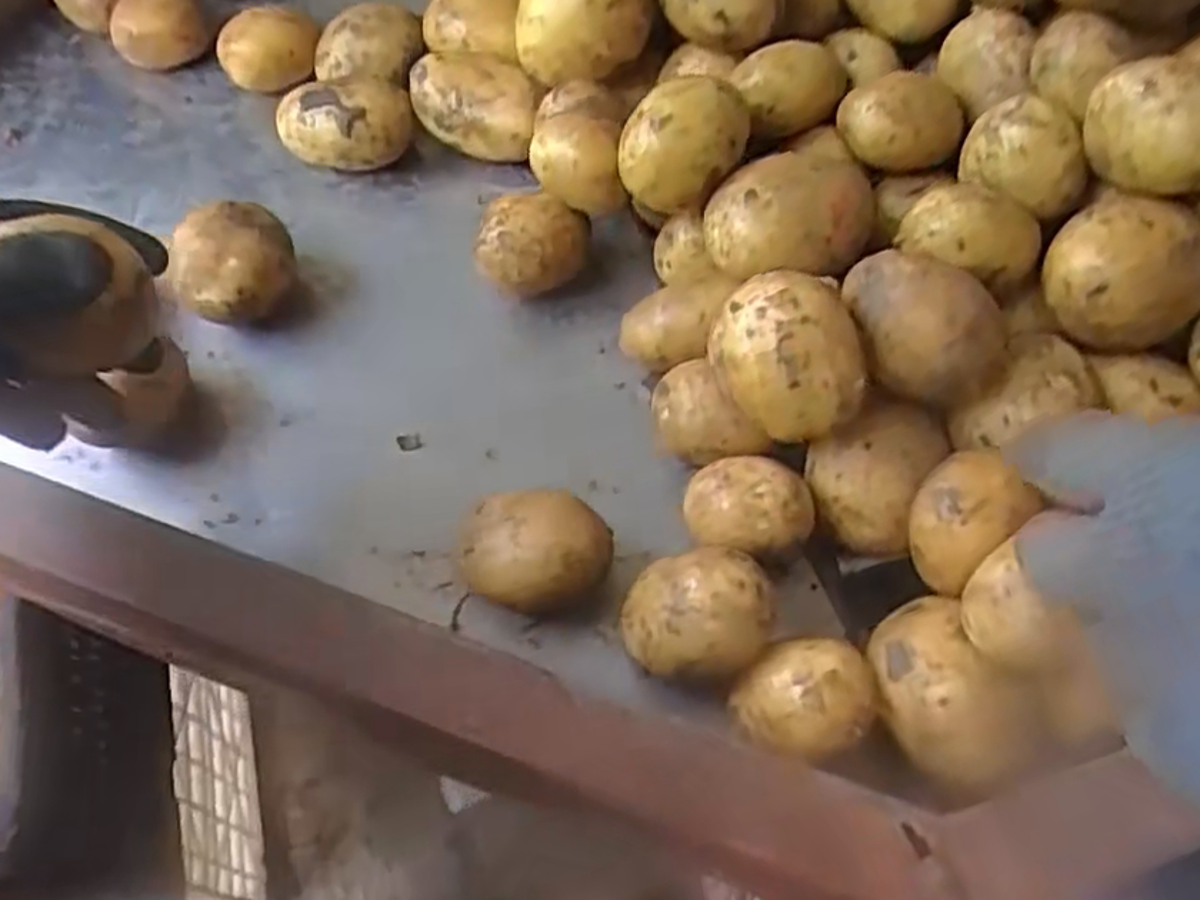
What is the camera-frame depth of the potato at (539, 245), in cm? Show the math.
Edge pixels: (474, 244), (590, 244)
Physical span across the view ~ 5.8 cm
Apparent span = 590 - 474 = 116 px
Focal length ~ 930 px
Distance from the camera = focal length * physical span / apparent span = 930 * 5.8 / 116 = 46.5 cm
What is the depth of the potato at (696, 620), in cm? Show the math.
Edge pixels: (620, 615), (775, 615)
Physical span across the view ~ 5.9 cm
Apparent span = 775 - 620 = 155 px
Distance from the camera = focal length * physical span / apparent span = 930 * 5.9 / 155 = 35.4 cm
